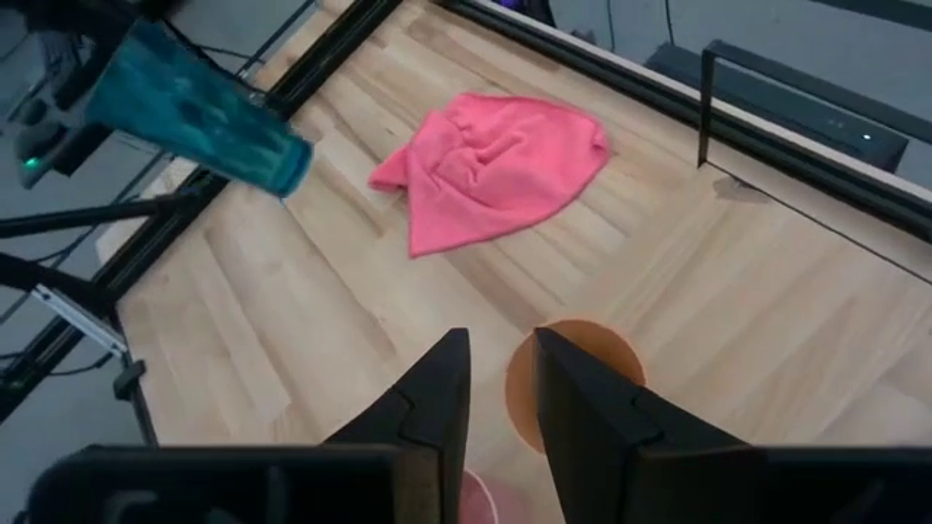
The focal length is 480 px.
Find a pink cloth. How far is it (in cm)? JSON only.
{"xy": [503, 157], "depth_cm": 53.0}
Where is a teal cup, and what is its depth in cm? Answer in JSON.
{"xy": [163, 96], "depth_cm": 36.0}
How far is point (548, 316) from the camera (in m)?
0.472
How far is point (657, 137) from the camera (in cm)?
50.1
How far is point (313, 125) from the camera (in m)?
0.754
